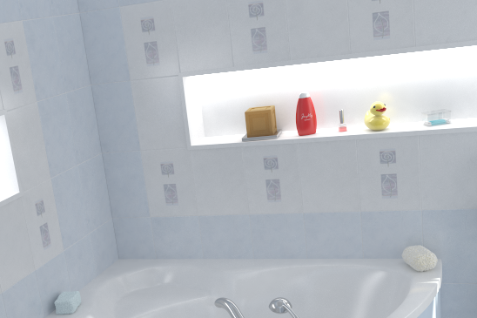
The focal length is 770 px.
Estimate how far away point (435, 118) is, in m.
3.216
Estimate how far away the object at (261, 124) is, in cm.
352.9
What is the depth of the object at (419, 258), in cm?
324.7
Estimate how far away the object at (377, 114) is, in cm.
330.5
